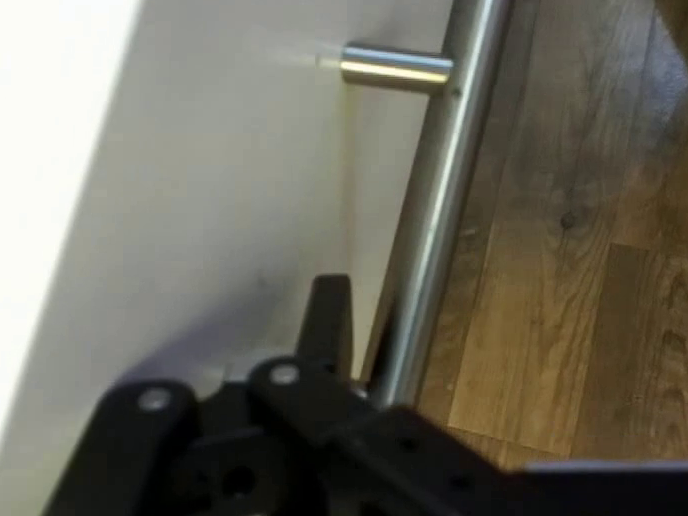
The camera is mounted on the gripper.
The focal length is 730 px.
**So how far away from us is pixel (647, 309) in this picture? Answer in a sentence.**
It's roughly 86 cm from the lens.

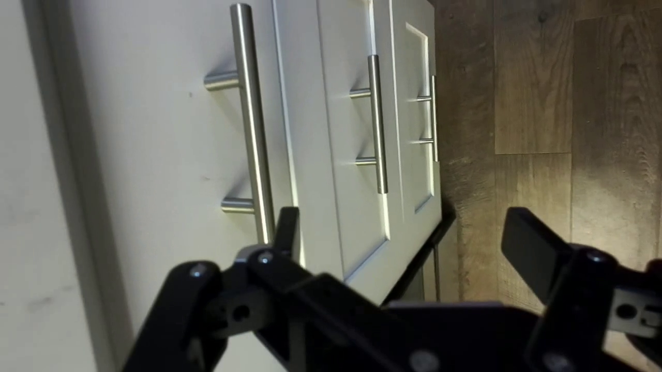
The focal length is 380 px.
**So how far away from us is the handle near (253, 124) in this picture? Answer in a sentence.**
It's roughly 22 cm from the lens.

